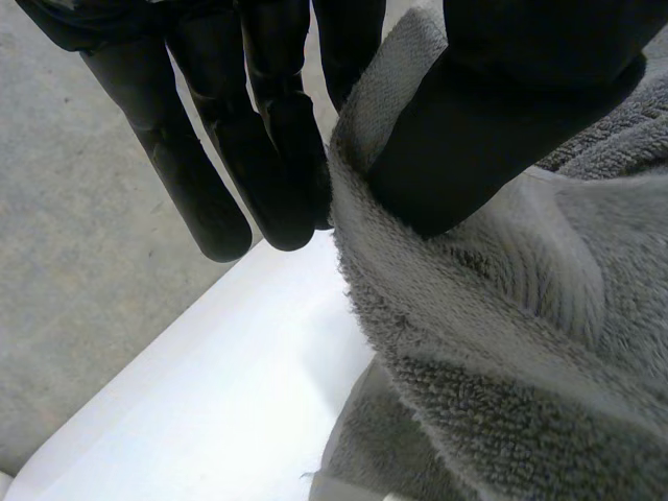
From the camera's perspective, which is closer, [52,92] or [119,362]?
[52,92]

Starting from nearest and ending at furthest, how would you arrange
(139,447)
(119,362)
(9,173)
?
(139,447), (9,173), (119,362)

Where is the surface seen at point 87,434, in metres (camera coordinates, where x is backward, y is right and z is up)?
(-0.521, -0.318, -0.232)

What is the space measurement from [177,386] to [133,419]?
0.070 metres

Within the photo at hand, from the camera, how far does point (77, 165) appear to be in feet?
1.799

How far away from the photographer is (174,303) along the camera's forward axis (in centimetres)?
63.1

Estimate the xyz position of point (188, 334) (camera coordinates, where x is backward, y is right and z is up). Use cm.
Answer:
(-55.6, -19.9, -11.0)

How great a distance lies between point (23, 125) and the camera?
0.518 metres

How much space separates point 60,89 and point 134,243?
0.719ft

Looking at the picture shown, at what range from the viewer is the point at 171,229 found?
2.002 ft

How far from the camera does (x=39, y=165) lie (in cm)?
53.2

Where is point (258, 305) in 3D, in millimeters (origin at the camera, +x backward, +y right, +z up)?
(-492, -92, -62)

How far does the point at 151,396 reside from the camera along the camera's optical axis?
491 mm

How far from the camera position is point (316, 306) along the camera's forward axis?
42.1 cm

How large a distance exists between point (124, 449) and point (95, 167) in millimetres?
364

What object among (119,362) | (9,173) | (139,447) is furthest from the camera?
(119,362)

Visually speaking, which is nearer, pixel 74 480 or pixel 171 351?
pixel 74 480

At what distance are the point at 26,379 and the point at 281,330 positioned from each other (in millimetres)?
419

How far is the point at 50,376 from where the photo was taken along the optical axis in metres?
0.584

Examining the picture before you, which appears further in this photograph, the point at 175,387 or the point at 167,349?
the point at 167,349

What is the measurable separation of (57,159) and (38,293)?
7.36 inches

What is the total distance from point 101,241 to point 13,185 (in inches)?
4.86

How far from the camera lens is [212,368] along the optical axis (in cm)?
45.3
